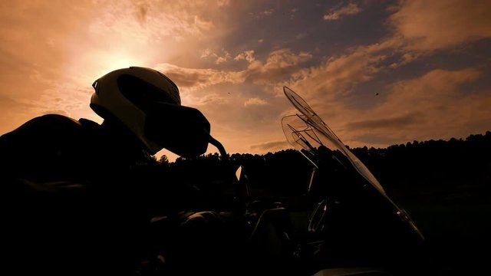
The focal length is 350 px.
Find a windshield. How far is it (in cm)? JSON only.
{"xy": [323, 143], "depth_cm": 88.7}
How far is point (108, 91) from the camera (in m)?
1.17
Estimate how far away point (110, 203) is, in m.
0.66
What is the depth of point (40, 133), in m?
0.75
